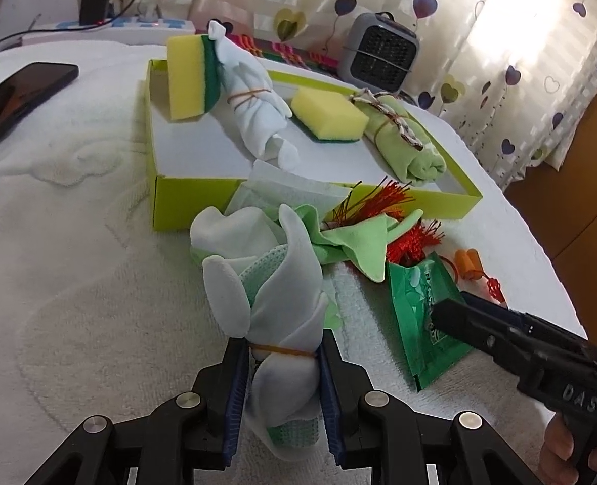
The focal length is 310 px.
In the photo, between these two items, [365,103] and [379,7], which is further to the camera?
[379,7]

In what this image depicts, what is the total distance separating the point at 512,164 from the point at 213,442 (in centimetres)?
104.7

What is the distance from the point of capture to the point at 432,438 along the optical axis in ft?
0.206

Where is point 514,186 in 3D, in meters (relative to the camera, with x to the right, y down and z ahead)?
(0.757, -0.205, 0.888)

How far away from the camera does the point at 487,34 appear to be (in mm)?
506

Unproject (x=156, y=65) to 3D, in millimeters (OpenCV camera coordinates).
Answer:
(-105, -137, 192)

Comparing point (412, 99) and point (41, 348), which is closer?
point (41, 348)

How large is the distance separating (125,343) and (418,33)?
2.326 ft

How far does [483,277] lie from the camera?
0.769ft

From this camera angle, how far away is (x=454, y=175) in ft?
0.923

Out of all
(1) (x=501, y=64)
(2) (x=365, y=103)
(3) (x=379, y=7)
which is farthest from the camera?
(1) (x=501, y=64)

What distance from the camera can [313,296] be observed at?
9.8 centimetres

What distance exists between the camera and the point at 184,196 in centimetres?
12.9

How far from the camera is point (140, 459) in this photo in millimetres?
49

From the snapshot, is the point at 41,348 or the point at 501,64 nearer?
the point at 41,348

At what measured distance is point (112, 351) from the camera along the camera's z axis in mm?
101

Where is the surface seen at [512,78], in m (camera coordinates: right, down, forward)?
(0.641, -0.495, 0.670)

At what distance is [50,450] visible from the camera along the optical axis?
65 millimetres

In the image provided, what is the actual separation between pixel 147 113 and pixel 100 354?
0.142 metres

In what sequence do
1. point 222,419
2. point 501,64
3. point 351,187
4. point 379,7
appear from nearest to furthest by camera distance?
point 222,419
point 351,187
point 379,7
point 501,64

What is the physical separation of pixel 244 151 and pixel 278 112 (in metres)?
0.036

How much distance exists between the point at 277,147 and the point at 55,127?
0.516ft

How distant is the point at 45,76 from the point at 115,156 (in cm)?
12.6
